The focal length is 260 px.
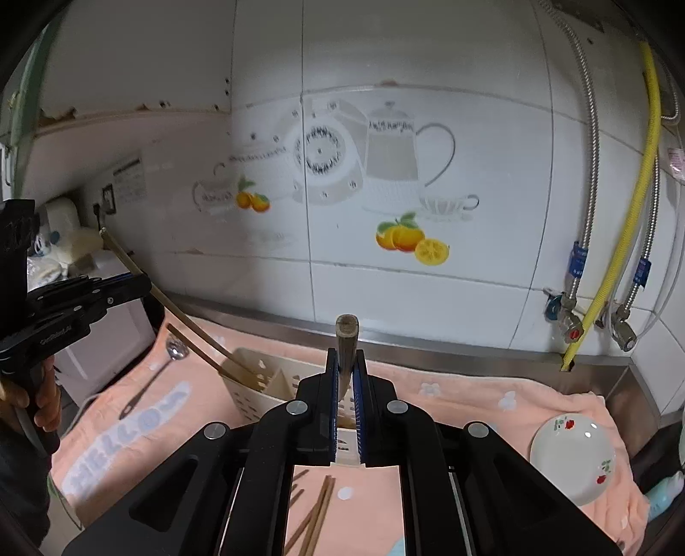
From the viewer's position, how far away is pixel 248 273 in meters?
0.44

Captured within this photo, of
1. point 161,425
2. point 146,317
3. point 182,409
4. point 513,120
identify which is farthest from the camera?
point 146,317

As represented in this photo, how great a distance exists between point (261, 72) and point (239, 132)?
4.03 inches

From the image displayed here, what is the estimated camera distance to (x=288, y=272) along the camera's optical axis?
0.42 m

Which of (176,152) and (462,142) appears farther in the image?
(176,152)

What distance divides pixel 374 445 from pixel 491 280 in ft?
1.07

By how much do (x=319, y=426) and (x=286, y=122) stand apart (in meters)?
0.36

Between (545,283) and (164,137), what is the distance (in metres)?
0.69

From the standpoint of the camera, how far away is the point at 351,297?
40.1 cm

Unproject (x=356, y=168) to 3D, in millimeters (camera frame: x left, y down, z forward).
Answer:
(-19, -156, 309)

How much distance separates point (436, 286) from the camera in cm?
35.1

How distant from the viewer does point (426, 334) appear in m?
0.39

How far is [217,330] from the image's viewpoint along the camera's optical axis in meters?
0.49

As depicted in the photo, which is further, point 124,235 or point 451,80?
point 124,235

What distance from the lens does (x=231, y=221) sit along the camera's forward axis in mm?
403

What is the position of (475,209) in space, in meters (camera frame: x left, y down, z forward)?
(-0.166, -0.101, 0.286)

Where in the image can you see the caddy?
(261, 385)

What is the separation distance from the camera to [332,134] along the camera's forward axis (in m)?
0.29
